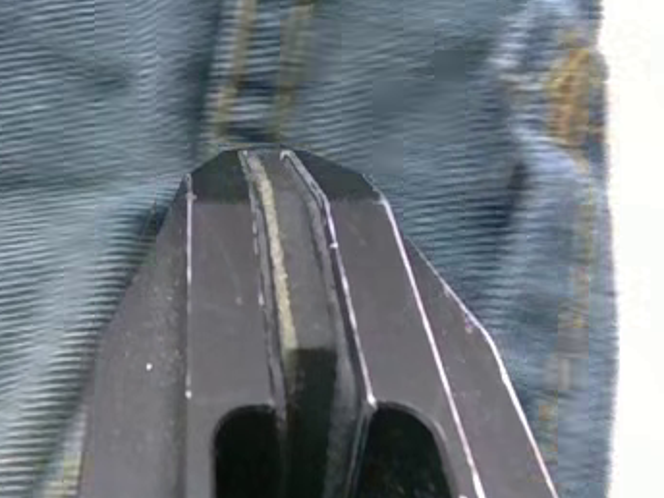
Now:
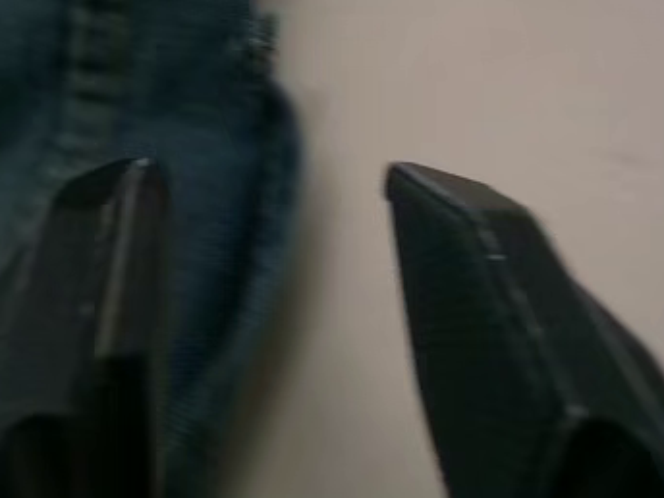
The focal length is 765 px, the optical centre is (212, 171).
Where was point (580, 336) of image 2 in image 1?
on the gripper
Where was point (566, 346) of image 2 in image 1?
on the gripper
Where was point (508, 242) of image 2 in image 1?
on the gripper
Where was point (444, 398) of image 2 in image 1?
on the gripper
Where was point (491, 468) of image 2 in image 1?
on the gripper
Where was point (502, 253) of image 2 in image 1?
on the gripper
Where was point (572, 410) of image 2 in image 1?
on the gripper
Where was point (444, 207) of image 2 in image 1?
on the gripper
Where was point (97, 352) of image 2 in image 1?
on the gripper
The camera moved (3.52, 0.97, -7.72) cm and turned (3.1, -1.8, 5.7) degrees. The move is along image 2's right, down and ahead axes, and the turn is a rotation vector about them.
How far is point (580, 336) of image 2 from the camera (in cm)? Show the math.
Match in image 1: it moves with the camera, so can't triangulate
Depth: about 6.2 cm
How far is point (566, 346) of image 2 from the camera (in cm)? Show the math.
Match in image 1: it moves with the camera, so can't triangulate
Depth: about 6.1 cm
